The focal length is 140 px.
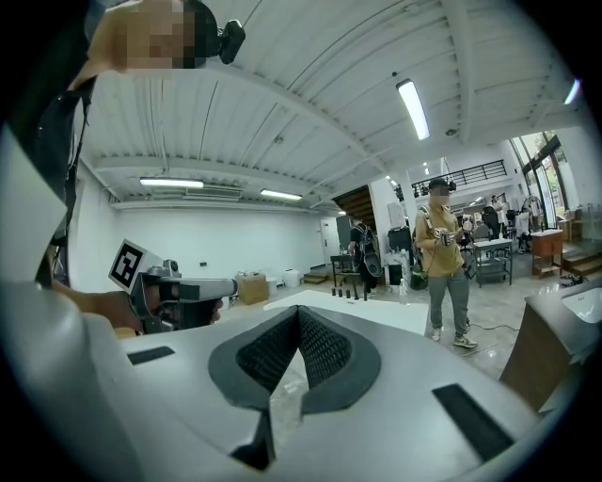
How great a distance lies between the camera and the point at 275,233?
4643mm

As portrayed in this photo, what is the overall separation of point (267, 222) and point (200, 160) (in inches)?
107.99

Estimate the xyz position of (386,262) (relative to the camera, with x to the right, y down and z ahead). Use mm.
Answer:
(1789, 502, 2698)

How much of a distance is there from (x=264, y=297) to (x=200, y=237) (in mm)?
2250

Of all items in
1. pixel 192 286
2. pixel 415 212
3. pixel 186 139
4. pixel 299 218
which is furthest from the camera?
pixel 299 218

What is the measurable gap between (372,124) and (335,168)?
141.7cm

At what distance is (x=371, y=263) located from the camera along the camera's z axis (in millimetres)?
2399

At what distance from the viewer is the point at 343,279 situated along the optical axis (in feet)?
12.018

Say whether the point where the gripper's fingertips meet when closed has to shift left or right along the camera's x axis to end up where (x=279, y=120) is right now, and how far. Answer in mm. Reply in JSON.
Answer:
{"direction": "left", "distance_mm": 279}

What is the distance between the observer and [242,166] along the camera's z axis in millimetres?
2504

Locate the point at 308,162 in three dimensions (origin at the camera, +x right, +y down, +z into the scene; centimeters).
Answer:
(16.9, -158.0, 274.4)

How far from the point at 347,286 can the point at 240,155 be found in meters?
3.937

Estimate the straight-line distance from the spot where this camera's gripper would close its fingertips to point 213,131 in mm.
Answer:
2417

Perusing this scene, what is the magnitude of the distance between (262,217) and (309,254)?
228.9 cm

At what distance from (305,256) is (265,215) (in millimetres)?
2113

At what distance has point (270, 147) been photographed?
84.20 inches

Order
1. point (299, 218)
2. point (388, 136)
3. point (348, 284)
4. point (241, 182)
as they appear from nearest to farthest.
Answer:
point (388, 136) → point (241, 182) → point (348, 284) → point (299, 218)

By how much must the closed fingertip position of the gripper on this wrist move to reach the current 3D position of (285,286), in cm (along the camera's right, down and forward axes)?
(-48.5, 149.2, 426.9)

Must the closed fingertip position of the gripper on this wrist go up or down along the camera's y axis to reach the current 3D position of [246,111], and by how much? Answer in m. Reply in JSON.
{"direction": "up", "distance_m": 1.630}

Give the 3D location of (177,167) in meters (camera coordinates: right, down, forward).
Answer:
(-2.040, -1.176, 1.752)

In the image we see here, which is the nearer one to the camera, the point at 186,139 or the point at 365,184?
the point at 186,139

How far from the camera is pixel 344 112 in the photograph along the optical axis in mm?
1523

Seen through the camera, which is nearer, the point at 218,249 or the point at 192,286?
the point at 192,286

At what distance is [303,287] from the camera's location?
4075 millimetres

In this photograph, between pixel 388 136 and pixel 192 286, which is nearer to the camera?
pixel 192 286

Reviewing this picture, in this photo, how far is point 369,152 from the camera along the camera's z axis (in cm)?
234.6

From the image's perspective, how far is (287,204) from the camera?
15.637 ft
